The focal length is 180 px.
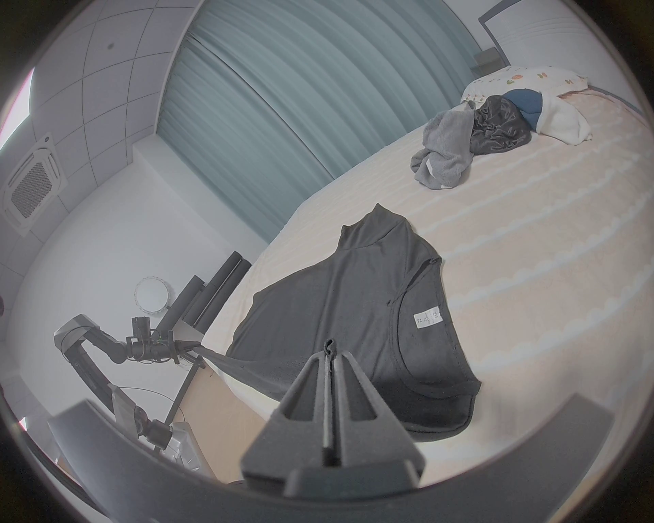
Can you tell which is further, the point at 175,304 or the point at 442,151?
the point at 175,304

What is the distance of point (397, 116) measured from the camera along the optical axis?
3.511 ft

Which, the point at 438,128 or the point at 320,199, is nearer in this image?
the point at 438,128

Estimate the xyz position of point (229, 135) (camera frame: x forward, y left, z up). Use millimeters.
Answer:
(1504, 1060, 1367)

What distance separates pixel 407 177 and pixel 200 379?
2606 mm

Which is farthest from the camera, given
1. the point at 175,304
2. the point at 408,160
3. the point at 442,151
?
the point at 175,304

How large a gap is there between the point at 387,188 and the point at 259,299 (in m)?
0.581

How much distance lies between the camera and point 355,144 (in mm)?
1346

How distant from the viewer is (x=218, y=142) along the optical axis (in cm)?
158.2

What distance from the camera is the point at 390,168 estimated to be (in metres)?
0.645

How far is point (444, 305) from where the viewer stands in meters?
0.184

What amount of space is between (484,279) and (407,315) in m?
0.107

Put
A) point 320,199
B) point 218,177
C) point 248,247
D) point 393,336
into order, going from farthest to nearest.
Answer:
point 248,247 → point 218,177 → point 320,199 → point 393,336

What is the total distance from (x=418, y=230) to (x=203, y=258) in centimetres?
254.9

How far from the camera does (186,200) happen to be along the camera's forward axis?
1.915 meters

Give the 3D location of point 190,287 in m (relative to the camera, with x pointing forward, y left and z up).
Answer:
(1.828, 1.680, -0.321)

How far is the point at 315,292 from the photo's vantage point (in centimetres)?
39.5

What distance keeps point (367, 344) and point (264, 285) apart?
56.4 cm

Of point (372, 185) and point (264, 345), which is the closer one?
point (264, 345)

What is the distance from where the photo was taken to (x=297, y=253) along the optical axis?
2.228ft

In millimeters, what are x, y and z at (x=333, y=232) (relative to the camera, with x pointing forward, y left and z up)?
(581, -22, 97)

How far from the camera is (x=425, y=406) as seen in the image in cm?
12.7

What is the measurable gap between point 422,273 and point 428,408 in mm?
173
